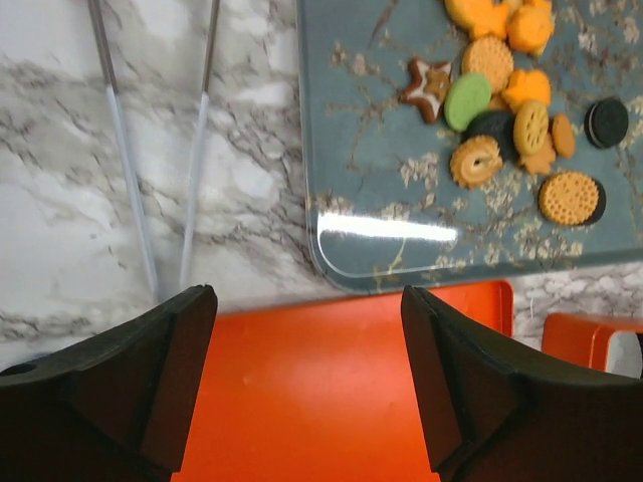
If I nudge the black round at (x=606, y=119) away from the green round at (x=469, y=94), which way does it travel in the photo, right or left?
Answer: right
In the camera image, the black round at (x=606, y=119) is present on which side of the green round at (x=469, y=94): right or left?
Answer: right
